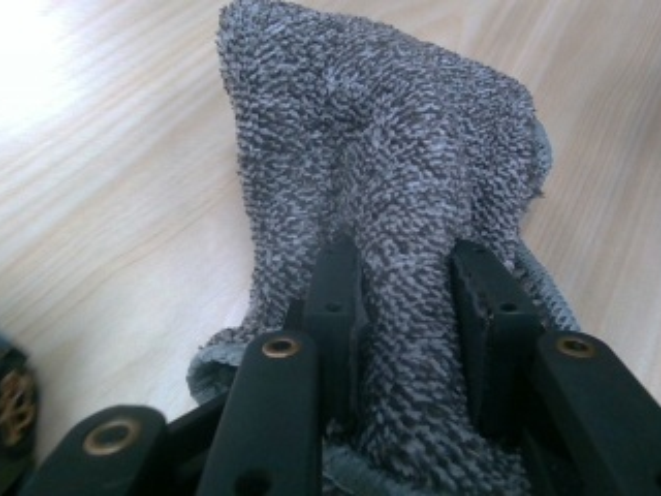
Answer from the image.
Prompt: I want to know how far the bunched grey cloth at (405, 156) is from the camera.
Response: approximately 9.3 centimetres

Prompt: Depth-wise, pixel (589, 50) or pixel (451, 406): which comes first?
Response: pixel (451, 406)

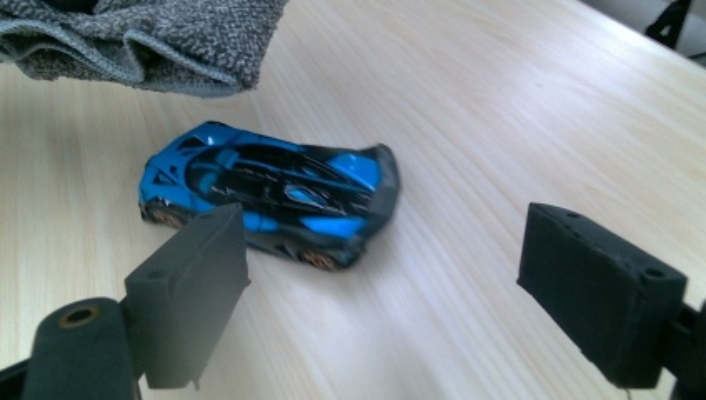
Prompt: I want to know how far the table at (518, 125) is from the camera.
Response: approximately 25.5 centimetres

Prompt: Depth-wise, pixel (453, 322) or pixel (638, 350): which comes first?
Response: pixel (638, 350)

